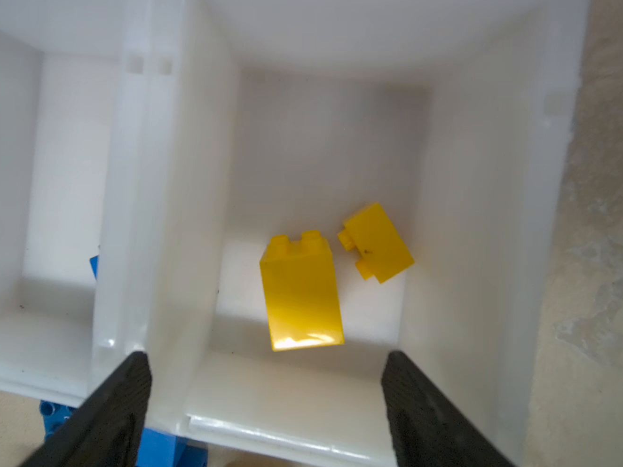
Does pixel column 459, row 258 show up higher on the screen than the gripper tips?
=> Yes.
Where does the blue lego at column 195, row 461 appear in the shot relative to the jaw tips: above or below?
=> The blue lego at column 195, row 461 appears below the jaw tips in the shot.
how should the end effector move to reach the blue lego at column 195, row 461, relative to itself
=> Using the gripper's own axes, the move from the fingertips to the blue lego at column 195, row 461 is 3.8 centimeters to the left, 11.4 centimeters down and 3.3 centimeters forward.
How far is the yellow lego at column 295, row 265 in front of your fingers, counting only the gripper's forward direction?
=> The axial distance from the jaws to the yellow lego at column 295, row 265 is 4.9 centimeters.
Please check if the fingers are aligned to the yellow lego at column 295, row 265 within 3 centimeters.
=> Yes.
